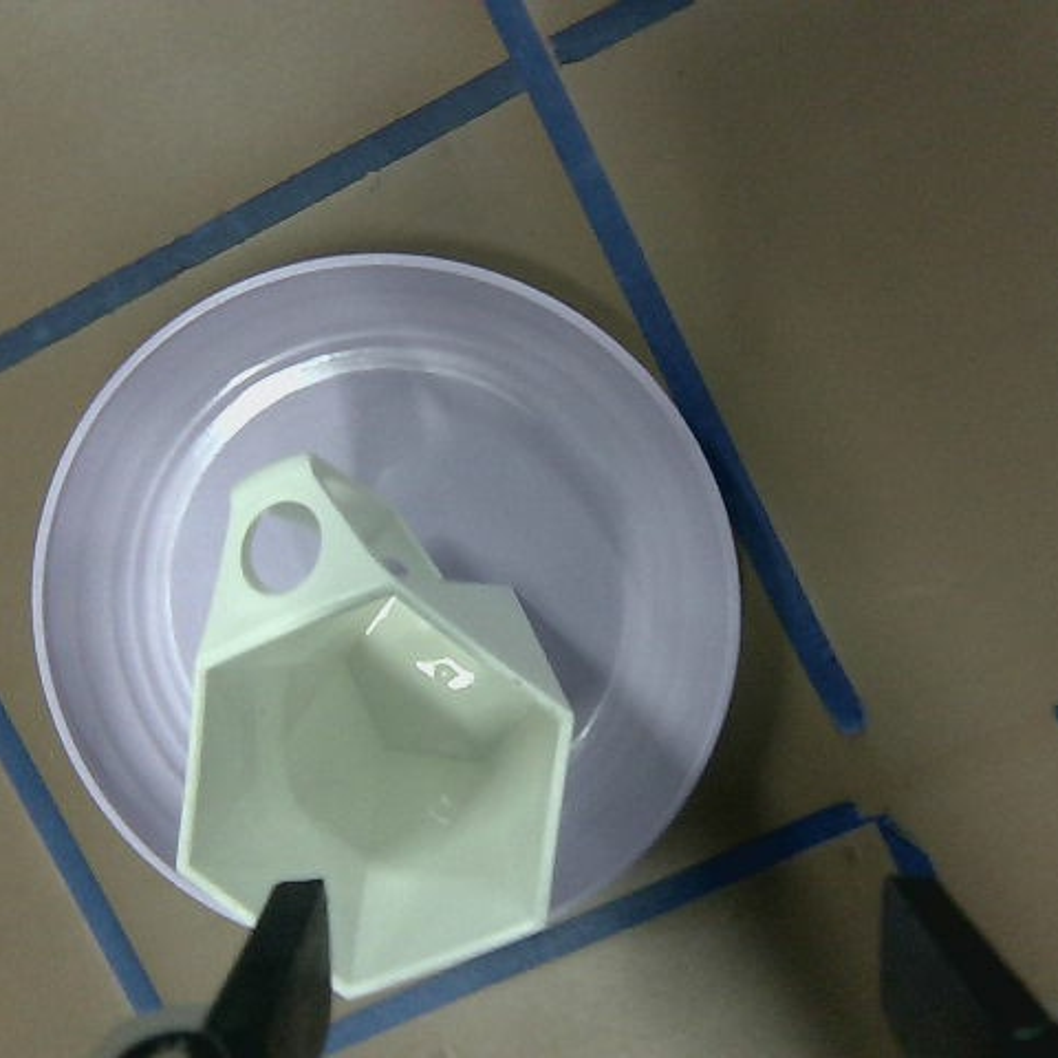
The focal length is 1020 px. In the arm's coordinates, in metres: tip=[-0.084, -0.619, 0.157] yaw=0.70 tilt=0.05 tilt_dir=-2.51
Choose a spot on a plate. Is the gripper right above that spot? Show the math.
Plate: pixel (549, 474)
Where the gripper would land: (599, 668)
Error right in the image ~ -0.015 m
Error up in the image ~ 0.060 m
Image right, in the arm's axes = (cos(yaw), sin(yaw)) = (cos(0.70), sin(0.70)) = (0.765, 0.644)
Image up, in the arm's axes = (-sin(yaw), cos(yaw)) = (-0.644, 0.765)
Move = error right * image right + error up * image up = -0.015 * (0.765, 0.644) + 0.060 * (-0.644, 0.765) = (-0.050, 0.036) m
New position = tip + move = (-0.084, -0.619) + (-0.050, 0.036) = (-0.134, -0.583) m
Length of the move = sqrt((-0.050)**2 + 0.036**2) = 0.062 m
Lined up (within 0.02 m)? 0.062 >= 0.02, so no
